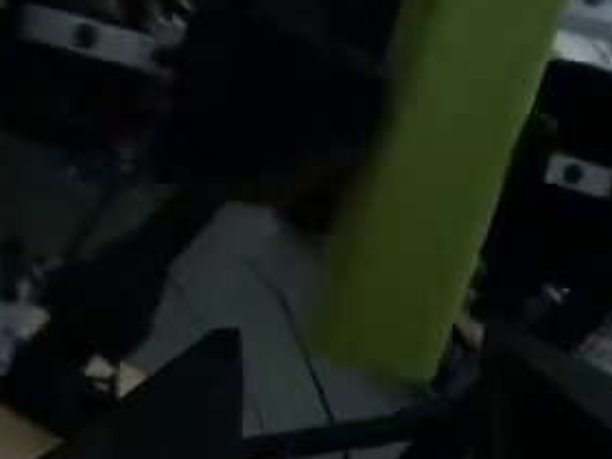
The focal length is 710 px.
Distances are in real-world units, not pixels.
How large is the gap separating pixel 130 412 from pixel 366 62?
71 mm

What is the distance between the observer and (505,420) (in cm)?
9.4

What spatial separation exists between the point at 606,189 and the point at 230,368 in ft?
0.534

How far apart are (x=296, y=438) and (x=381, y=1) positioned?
533 millimetres

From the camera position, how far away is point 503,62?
0.376ft

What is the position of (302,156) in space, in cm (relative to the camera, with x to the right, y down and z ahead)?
(-0.1, -1.4, 13.1)

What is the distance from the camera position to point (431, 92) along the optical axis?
11.5cm

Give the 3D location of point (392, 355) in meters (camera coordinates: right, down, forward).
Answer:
(0.015, 0.022, 0.126)

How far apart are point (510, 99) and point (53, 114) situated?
0.417ft

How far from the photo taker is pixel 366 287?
12.4cm

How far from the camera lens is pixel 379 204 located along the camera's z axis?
0.120 metres

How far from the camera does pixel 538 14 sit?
0.370 feet

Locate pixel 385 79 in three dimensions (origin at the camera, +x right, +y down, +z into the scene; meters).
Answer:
(0.013, -0.025, 0.119)

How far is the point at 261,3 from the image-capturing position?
16.1 centimetres

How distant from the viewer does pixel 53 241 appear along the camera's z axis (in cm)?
274.3

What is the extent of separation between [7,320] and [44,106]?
510 mm

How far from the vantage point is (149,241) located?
57.8cm

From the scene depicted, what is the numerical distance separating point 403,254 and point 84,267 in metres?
0.496
